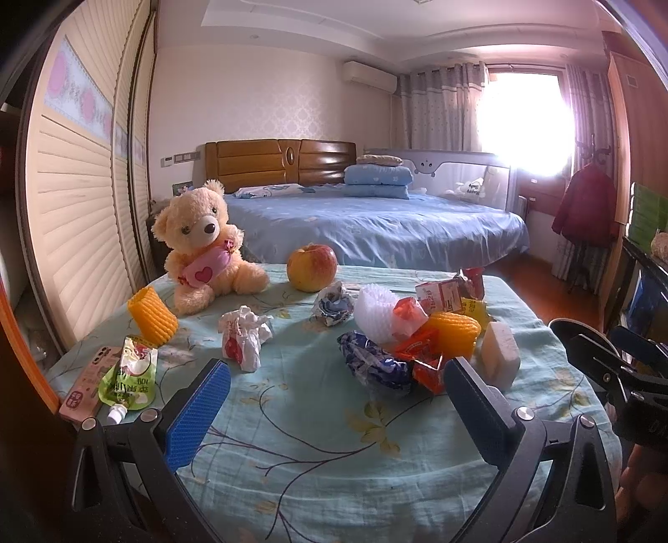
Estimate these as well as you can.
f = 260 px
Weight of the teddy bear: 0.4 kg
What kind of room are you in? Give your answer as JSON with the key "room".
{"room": "bedroom"}
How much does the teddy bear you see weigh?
0.4 kg
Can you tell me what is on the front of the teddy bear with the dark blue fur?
The bear's fur is tan, not dark blue; there's a pink heart on its front.
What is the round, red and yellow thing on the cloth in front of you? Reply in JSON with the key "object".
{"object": "apple"}
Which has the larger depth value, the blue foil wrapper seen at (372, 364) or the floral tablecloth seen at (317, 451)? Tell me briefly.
The blue foil wrapper is farther.
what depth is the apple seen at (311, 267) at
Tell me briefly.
Approximately 48.3 centimetres.
